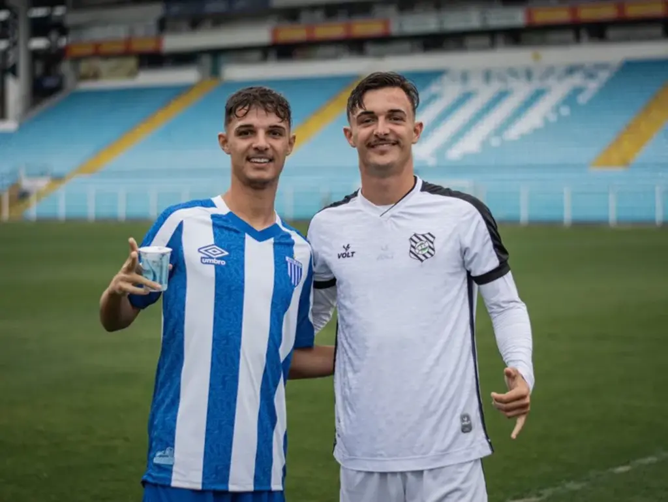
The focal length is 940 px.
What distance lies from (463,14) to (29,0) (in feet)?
61.4

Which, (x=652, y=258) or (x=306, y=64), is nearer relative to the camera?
(x=652, y=258)

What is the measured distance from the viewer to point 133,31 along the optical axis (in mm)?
39500

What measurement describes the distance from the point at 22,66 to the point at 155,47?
603 centimetres

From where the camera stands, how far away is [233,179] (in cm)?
306

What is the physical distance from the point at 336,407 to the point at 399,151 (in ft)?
2.76

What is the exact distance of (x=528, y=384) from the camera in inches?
112

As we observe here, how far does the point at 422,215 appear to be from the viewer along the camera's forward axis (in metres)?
3.02

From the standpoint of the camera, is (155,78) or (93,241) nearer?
(93,241)

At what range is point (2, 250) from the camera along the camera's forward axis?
18531 mm

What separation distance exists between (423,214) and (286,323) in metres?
0.56

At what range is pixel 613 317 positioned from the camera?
10320 millimetres

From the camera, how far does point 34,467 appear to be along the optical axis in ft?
17.6

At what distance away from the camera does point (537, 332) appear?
9.52m

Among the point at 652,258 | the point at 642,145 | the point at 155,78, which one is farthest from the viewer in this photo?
the point at 155,78

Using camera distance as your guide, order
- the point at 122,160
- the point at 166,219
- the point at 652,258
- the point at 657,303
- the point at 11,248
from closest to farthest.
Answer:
the point at 166,219, the point at 657,303, the point at 652,258, the point at 11,248, the point at 122,160

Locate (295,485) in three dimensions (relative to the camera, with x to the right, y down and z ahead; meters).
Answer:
(-0.21, 1.26, 5.09)

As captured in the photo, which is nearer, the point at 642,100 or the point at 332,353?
the point at 332,353

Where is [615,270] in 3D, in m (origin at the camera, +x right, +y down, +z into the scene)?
(4.25, 0.30, 14.24)

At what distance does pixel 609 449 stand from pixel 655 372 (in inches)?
88.9

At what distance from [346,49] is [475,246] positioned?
115 feet

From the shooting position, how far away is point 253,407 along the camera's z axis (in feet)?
9.35

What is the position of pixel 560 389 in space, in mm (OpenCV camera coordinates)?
(1715, 1046, 7133)
